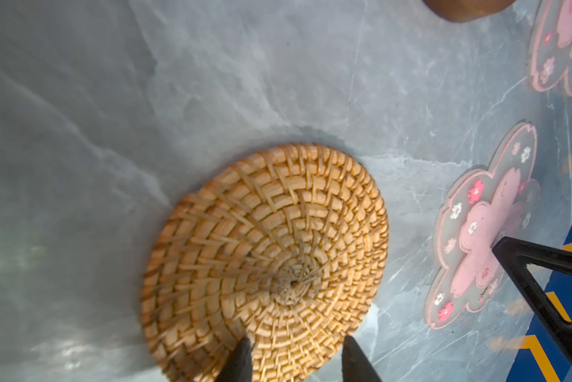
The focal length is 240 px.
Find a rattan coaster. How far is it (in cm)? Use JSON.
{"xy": [270, 251], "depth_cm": 9.0}
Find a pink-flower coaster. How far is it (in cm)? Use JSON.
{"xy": [491, 202], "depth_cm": 18.1}
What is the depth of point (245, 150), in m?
0.08
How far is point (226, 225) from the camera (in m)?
0.08
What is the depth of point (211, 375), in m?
0.09
